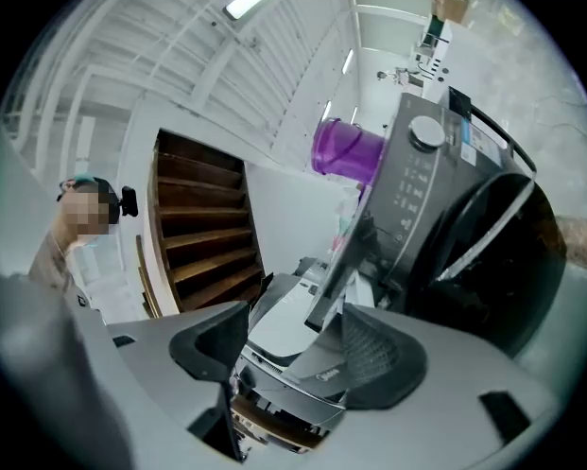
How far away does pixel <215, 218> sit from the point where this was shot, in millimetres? Roughly 1444 mm from the viewpoint.
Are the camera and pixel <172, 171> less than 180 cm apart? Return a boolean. True
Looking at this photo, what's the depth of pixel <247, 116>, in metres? Roughly 1.602 m.
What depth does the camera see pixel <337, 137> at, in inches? Roughly 11.7 in from the viewpoint.
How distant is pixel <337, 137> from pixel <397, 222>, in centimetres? Approximately 24.2 cm.
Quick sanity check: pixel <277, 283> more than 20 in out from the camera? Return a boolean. True
